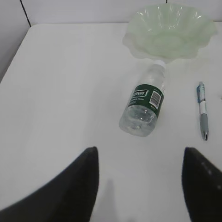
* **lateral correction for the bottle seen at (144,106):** Right by 0.012m
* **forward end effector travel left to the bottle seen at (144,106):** 0.249m
